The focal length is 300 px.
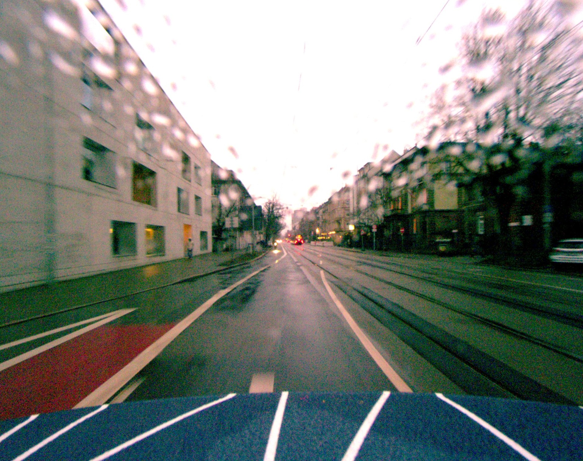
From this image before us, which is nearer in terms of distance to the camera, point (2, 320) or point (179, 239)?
point (2, 320)

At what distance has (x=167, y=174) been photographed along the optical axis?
23.1 metres

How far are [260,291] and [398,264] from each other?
456 inches

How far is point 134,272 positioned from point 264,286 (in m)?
9.18

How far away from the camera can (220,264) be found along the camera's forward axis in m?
20.9

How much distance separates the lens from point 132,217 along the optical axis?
57.3 ft

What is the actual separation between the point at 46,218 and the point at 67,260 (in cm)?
194

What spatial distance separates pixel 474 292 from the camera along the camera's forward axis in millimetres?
8903

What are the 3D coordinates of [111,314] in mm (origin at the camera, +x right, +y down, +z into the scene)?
(-4640, 2161, 7553)

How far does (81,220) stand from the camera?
13.0m

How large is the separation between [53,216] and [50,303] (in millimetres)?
4359

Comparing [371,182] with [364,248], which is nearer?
[364,248]

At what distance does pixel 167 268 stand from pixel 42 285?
25.2 ft

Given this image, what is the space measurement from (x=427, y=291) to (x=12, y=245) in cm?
1336

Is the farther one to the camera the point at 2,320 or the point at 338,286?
the point at 338,286

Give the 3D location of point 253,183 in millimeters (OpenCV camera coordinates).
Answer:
(-5478, -6521, 42645)

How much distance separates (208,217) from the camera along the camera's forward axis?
116ft

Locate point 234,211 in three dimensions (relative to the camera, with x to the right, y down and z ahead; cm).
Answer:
(-852, -281, 4447)

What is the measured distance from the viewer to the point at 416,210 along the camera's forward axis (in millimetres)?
41104

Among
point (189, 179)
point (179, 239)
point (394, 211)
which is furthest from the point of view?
point (394, 211)

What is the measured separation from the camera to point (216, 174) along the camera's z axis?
49.3 m

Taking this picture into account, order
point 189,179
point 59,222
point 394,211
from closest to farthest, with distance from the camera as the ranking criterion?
point 59,222
point 189,179
point 394,211

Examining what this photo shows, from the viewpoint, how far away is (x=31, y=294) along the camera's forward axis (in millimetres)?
9811
